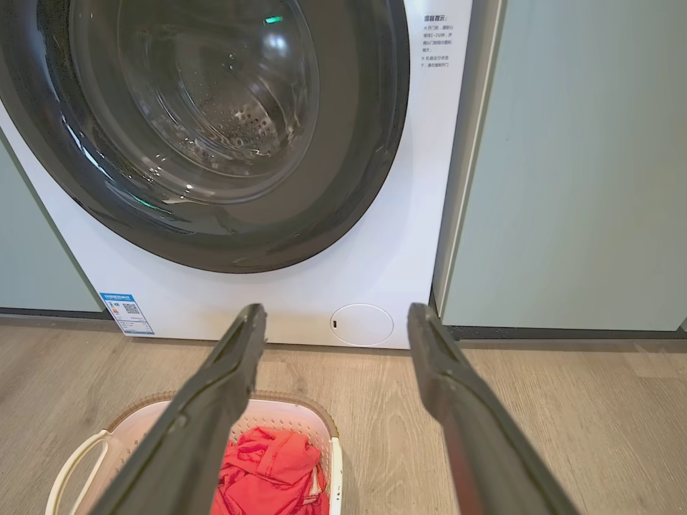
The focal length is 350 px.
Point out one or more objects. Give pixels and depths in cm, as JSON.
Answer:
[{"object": "laundry basket", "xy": [299, 408], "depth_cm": 45.6}]

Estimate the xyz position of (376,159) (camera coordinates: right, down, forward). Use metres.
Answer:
(0.038, -0.113, 0.408)

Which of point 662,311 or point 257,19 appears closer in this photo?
point 257,19

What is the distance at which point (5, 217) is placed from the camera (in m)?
0.56

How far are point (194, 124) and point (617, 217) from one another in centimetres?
60.0

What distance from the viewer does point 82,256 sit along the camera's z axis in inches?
22.84

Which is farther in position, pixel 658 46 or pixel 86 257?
pixel 86 257

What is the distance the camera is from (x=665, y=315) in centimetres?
60.8

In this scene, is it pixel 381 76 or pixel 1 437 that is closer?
pixel 381 76

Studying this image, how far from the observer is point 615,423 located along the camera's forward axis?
57.1 cm

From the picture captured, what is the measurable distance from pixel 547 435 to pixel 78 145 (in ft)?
2.64

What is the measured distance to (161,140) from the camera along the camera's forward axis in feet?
1.57

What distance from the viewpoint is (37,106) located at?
40.6 cm

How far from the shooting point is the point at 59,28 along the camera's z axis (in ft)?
1.25

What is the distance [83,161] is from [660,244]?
2.730 feet

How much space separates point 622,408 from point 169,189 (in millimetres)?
802

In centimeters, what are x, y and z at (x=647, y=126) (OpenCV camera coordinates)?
(37.4, -16.1, 43.0)

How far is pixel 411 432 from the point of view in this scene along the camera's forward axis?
22.34 inches
